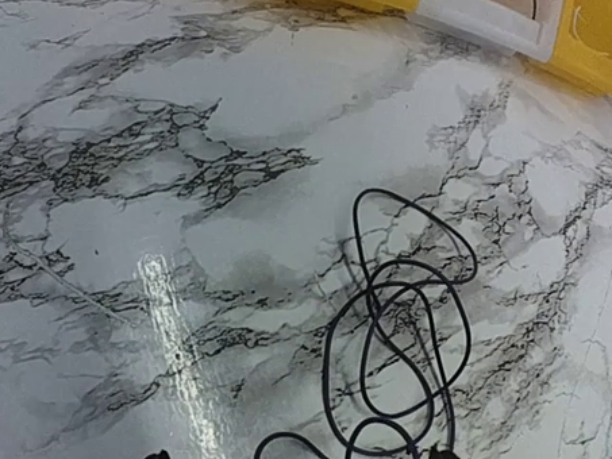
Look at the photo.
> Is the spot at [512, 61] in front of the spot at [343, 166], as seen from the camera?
no
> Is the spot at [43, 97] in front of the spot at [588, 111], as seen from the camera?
yes
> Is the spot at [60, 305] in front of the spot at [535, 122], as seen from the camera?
yes
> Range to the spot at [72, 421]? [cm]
13.6 cm
